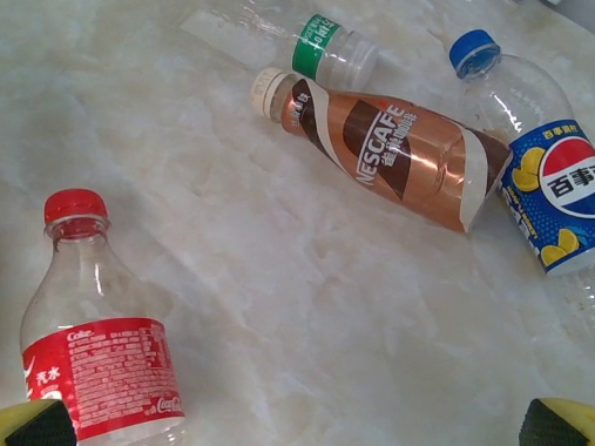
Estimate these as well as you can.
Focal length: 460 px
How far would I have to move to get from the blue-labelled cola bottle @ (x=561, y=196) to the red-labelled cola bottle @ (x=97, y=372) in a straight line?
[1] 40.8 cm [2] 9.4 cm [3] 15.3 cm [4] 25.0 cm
[4] 25.0 cm
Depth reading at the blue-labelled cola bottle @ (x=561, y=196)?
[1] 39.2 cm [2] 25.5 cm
[2] 25.5 cm
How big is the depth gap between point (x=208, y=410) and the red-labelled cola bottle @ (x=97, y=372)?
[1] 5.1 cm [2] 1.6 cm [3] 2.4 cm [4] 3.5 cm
[1] 5.1 cm
